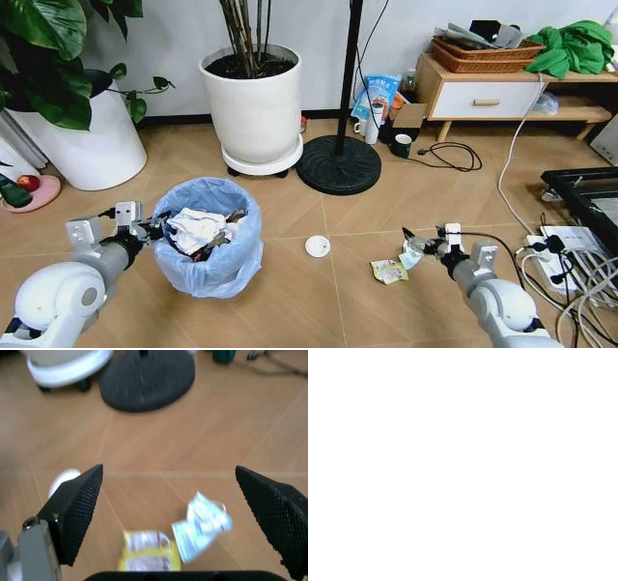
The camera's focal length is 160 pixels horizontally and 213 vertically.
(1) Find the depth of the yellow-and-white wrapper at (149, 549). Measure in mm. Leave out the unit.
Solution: 322
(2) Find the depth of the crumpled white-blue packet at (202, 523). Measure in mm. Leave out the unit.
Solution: 320
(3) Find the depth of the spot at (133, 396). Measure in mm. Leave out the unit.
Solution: 565
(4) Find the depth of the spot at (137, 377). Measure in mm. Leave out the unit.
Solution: 608
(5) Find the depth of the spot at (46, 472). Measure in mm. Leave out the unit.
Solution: 489
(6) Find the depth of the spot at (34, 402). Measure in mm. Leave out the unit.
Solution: 715
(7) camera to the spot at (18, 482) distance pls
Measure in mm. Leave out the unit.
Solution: 480
